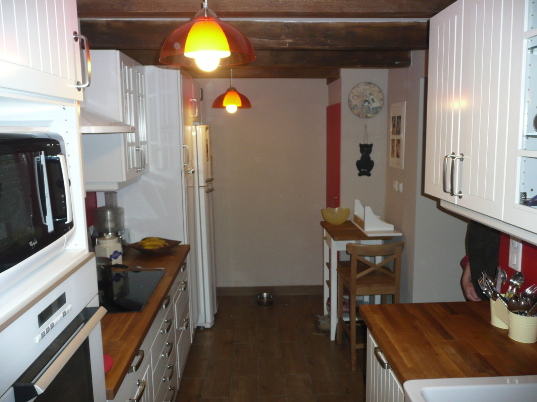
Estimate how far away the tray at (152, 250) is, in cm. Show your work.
Opposite edges: (127, 245), (178, 245)
True size ≈ 34.2 cm
Apparent size = 178 - 127 = 51 px
Focal length ≈ 430 px
Distance = focal length * true size / apparent size = 430 * 34.2 / 51 = 288.4 cm
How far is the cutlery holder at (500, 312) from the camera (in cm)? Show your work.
Opposite edges: (499, 298), (500, 328)
True size ≈ 12.7 cm
Apparent size = sqrt((500 - 499)^2 + (328 - 298)^2) = 30 px
Distance = focal length * true size / apparent size = 430 * 12.7 / 30 = 182.0 cm
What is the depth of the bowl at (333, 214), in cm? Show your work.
Opposite edges: (321, 214), (349, 214)
True size ≈ 24.8 cm
Apparent size = 349 - 321 = 28 px
Distance = focal length * true size / apparent size = 430 * 24.8 / 28 = 380.9 cm
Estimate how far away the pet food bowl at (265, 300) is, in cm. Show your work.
Opposite edges: (256, 299), (273, 299)
True size ≈ 17.3 cm
Apparent size = 273 - 256 = 17 px
Distance = focal length * true size / apparent size = 430 * 17.3 / 17 = 437.6 cm
